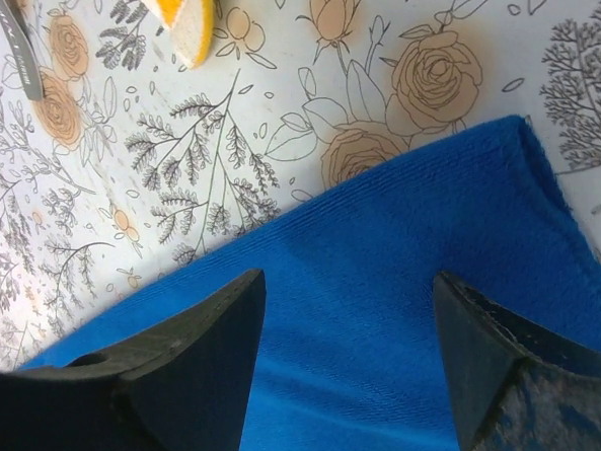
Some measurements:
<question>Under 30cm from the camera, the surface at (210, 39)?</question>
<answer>yes</answer>
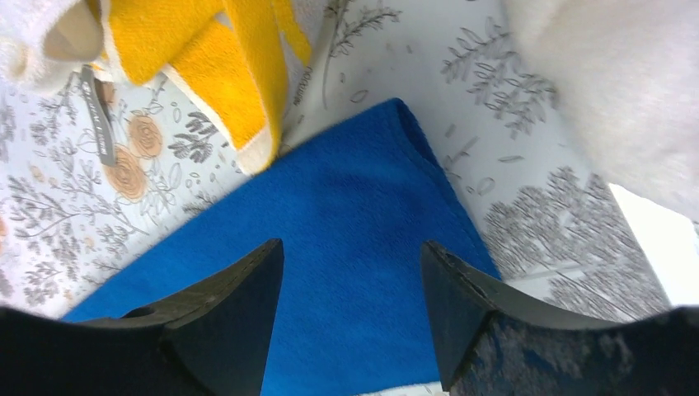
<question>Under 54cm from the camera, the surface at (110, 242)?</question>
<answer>yes</answer>
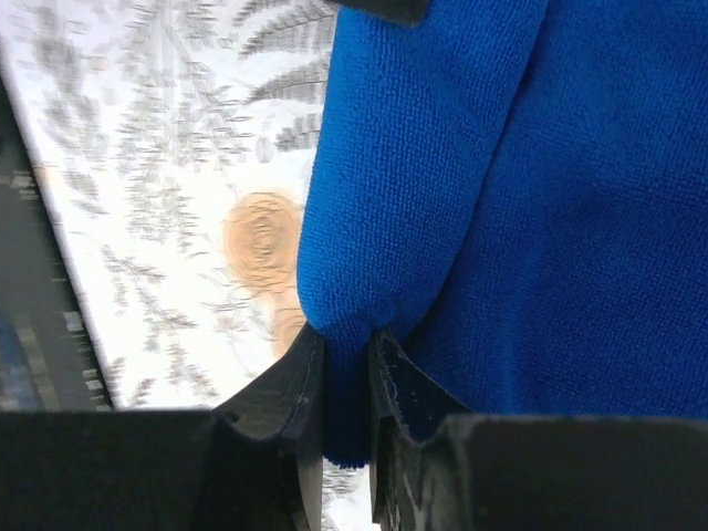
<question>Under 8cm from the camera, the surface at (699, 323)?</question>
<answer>no</answer>
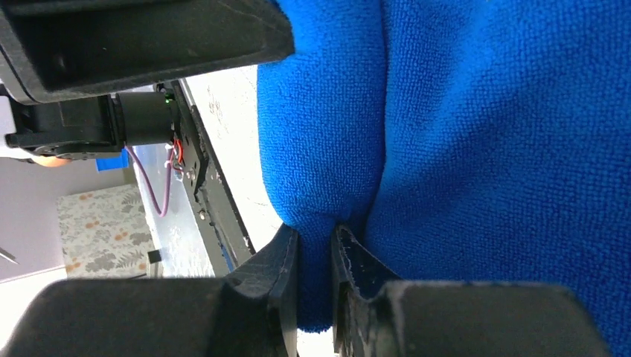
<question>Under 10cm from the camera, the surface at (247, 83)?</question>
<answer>no</answer>
